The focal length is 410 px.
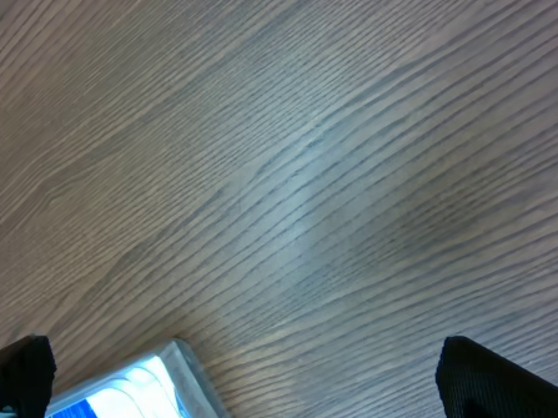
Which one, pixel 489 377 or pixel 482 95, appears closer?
pixel 489 377

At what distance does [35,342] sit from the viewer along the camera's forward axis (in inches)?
3.30

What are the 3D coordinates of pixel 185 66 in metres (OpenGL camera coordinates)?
(-0.077, 0.117, -0.328)

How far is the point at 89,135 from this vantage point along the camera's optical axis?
0.35 metres

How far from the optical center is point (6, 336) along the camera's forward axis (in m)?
0.40

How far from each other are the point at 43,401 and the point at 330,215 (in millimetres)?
253

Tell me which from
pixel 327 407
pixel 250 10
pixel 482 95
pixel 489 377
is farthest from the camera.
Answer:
pixel 327 407

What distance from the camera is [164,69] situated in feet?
1.09

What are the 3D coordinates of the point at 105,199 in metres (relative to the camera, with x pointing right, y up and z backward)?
(-0.158, 0.009, -0.355)

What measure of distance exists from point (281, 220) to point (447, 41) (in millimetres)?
173

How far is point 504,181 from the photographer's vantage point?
0.29m

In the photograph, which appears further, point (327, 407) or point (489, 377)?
point (327, 407)

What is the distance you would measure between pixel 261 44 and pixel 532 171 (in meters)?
0.21

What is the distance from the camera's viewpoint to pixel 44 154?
0.36 m

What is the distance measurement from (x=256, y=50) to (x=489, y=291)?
248 mm

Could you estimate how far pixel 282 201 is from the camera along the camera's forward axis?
1.065 feet

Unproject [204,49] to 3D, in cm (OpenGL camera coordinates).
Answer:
(-6.1, 12.9, -32.3)

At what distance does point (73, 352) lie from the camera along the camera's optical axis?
0.38 metres

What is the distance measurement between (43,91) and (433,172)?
13.52 inches

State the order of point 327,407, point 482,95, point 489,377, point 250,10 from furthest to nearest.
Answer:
point 327,407 > point 250,10 > point 482,95 > point 489,377

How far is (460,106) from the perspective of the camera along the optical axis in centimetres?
29.4

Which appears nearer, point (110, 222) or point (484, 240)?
point (484, 240)

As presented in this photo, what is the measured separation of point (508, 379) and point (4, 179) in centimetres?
43.6
